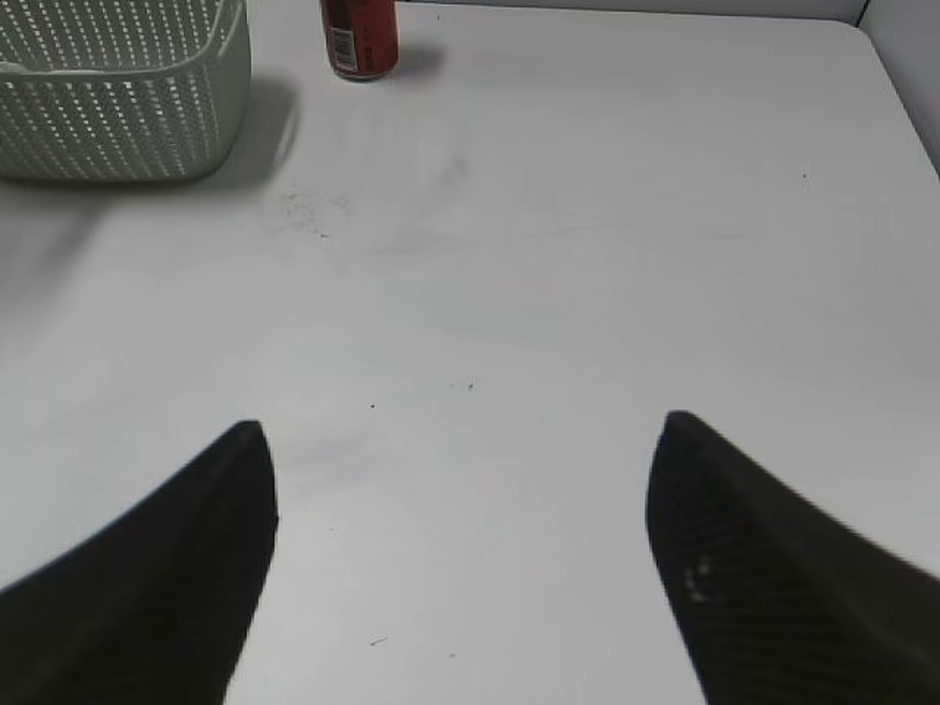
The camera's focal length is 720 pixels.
How far must you still advance to be level with the basket at pixel (122, 88)? Reply in plain English.

Still 32.6 cm.

Aligning with the basket at pixel (122, 88). Lateral correction? Vertical correction? Reply in plain English.

Shift 18.4 cm to the left and 2.6 cm up.

